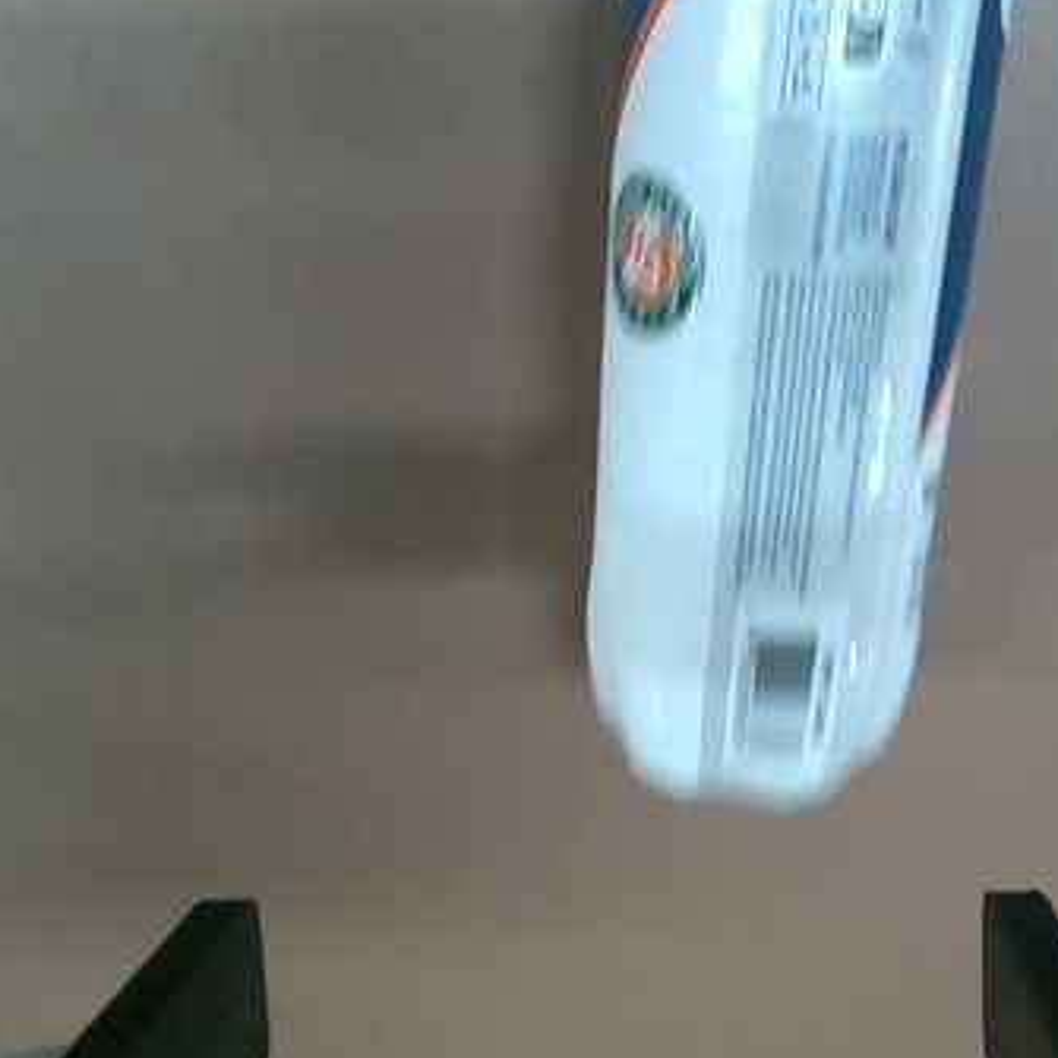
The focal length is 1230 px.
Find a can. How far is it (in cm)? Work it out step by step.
Position in the image: (794, 307)
Endpoints: (607, 237), (972, 262)
Apparent span = sqrt((972 - 607)^2 + (262 - 237)^2) = 366 px
Real span ≈ 6.7 cm
Distance from the camera = focal length * real span / apparent span = 1230 * 6.7 / 366 = 22.5 cm
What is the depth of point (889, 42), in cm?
20.0
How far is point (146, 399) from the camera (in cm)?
29.9
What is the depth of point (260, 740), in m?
0.333
